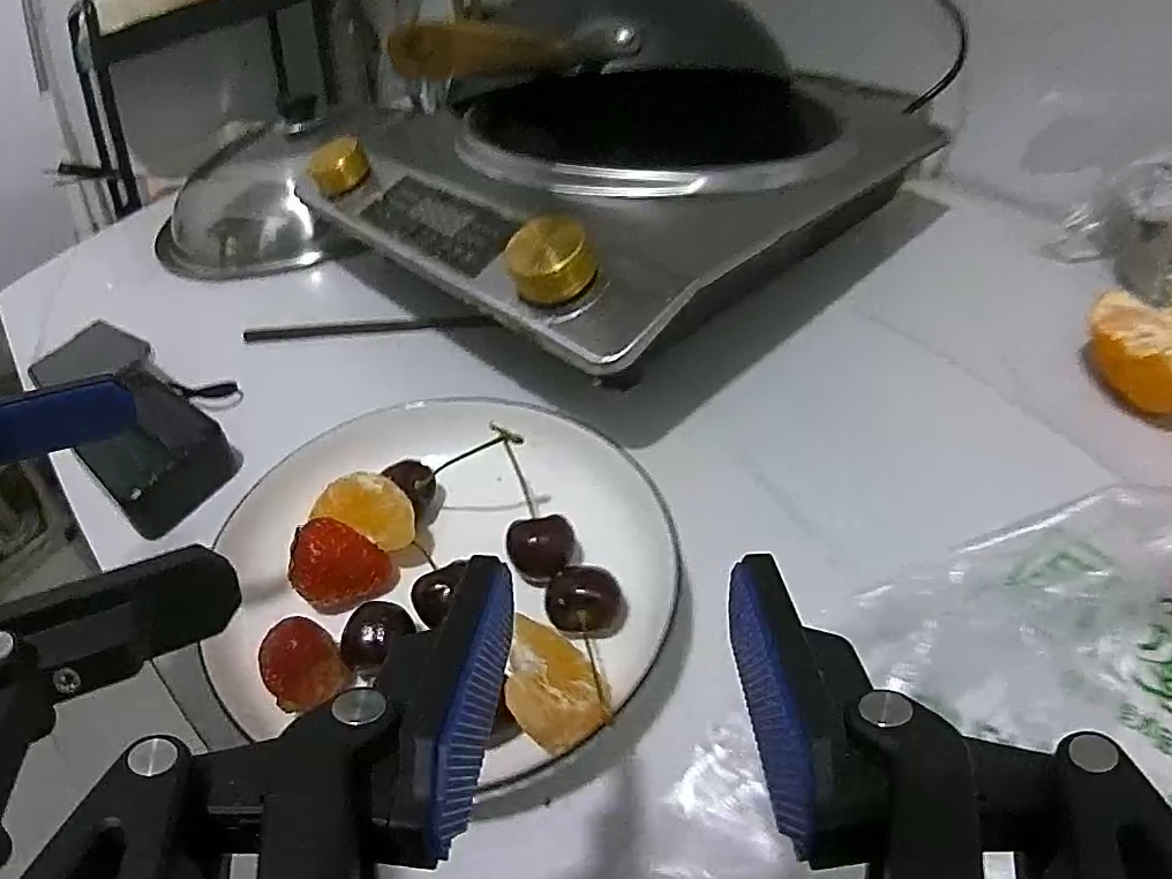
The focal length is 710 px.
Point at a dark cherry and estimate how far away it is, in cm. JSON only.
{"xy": [581, 598], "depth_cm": 24.0}
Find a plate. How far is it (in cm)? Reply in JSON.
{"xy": [575, 472], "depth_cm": 29.6}
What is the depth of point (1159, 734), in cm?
19.5
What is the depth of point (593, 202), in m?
0.376
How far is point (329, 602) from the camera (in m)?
0.248
